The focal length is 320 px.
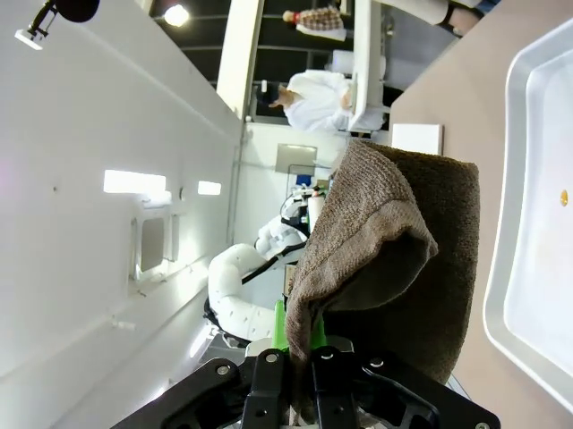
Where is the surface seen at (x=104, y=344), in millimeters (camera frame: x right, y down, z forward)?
(-1492, 1012, 2260)

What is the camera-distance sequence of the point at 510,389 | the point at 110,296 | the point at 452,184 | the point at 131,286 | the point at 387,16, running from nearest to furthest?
the point at 452,184 → the point at 510,389 → the point at 110,296 → the point at 131,286 → the point at 387,16

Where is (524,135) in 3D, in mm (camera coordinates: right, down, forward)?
(294, -106, 320)

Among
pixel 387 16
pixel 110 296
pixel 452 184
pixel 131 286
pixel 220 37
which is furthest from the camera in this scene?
pixel 220 37

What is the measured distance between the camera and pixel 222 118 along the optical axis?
16.382ft

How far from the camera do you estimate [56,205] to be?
67.37 inches

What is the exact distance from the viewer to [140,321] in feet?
9.503

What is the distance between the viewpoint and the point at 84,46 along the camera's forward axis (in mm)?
1682

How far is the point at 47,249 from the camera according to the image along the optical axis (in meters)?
1.646

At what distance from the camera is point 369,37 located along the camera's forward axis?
169.3cm

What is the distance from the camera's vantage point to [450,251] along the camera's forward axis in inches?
5.06

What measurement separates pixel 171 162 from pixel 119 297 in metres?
1.579

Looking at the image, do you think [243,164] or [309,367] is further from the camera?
[243,164]

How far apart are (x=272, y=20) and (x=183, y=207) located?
15.484 feet

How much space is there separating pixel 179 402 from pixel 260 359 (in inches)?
1.18

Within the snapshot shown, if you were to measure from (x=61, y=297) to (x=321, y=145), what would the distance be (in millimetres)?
5262

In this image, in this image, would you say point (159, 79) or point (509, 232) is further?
point (159, 79)

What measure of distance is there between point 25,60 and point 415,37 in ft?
11.673

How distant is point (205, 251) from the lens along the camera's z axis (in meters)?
4.813

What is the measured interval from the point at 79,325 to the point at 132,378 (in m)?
1.044

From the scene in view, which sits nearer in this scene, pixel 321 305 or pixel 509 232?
pixel 321 305

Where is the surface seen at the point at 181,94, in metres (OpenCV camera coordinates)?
(-1.197, -1.445, 3.406)

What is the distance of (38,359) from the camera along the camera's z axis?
4.900 feet
